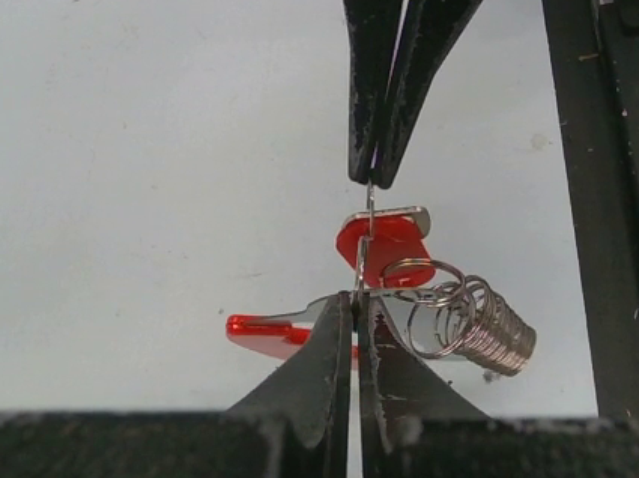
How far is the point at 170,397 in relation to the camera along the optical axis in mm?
418

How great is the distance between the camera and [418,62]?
12.6 cm

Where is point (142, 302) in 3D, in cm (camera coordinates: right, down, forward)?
(-13.4, 4.9, 45.7)

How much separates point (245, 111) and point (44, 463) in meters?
0.482

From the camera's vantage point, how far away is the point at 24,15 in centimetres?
64.7

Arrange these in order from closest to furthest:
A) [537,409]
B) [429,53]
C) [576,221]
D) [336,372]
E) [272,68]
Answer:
[336,372] < [429,53] < [537,409] < [576,221] < [272,68]

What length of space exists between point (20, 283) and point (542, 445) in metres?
0.539

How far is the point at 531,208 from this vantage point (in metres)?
0.389

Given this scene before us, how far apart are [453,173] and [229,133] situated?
193 millimetres

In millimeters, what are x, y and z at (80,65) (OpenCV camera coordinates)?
(-232, -170, 587)

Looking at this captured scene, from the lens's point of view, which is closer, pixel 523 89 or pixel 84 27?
pixel 523 89

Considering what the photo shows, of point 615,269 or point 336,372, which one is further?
point 615,269

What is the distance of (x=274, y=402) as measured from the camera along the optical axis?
3.23 inches

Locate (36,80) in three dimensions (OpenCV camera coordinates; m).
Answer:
(-0.279, -0.157, 0.598)

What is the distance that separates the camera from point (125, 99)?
0.549m

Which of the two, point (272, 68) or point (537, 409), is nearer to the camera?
point (537, 409)

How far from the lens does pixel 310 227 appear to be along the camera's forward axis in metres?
0.436

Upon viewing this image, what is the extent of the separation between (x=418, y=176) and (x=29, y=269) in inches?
13.05

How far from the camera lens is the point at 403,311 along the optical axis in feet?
0.542

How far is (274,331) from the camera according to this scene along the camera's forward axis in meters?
0.197

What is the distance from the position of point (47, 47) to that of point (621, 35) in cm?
53.8

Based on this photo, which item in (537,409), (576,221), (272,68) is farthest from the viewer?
(272,68)

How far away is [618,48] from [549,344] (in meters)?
0.225
